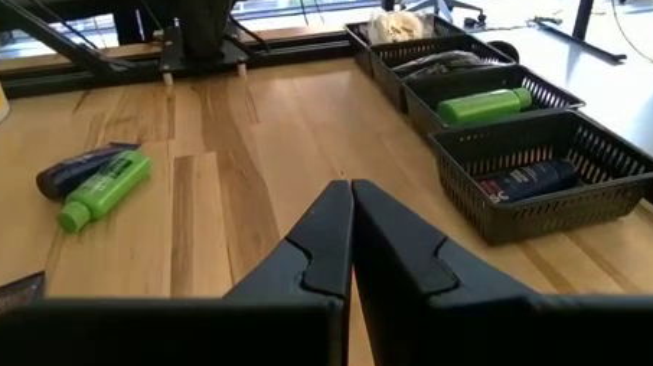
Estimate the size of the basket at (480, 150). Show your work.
Real span ≈ 16.0 cm
Edge pixels: (446, 192), (642, 153)
Span in the image = √((642 - 446)² + (192 - 153)²) = 200 px
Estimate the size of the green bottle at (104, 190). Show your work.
Real span ≈ 9.7 cm
Edge pixels: (60, 226), (145, 157)
Span in the image = √((145 - 60)² + (226 - 157)²) = 109 px
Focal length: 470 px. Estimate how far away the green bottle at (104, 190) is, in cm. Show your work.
Depth = focal length × real span / span in the image = 470 × 9.7 / 109 = 41.8 cm
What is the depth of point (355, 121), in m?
0.553
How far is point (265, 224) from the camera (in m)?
0.401
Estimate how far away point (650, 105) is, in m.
2.298
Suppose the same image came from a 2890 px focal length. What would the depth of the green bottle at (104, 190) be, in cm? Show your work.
Depth = focal length × real span / span in the image = 2890 × 9.7 / 109 = 257.2 cm
